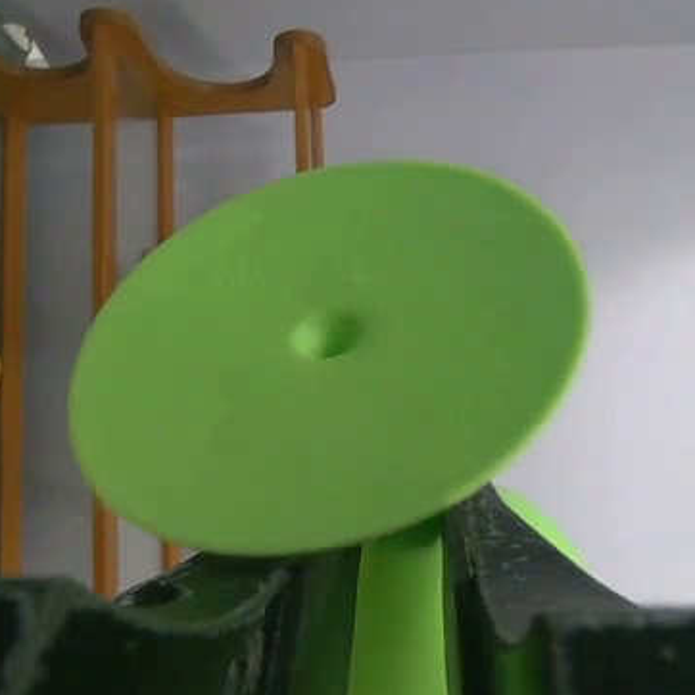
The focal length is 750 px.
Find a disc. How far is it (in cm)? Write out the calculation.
Location: (342, 348)
Endpoints: (74, 444), (582, 274)
Size in the image = √((582 - 74)² + (444 - 274)²) = 536 px
True size ≈ 7.3 cm
Distance = focal length × true size / size in the image = 750 × 7.3 / 536 = 10.2 cm
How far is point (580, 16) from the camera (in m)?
0.75
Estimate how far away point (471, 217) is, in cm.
11.8
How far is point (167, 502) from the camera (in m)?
0.09
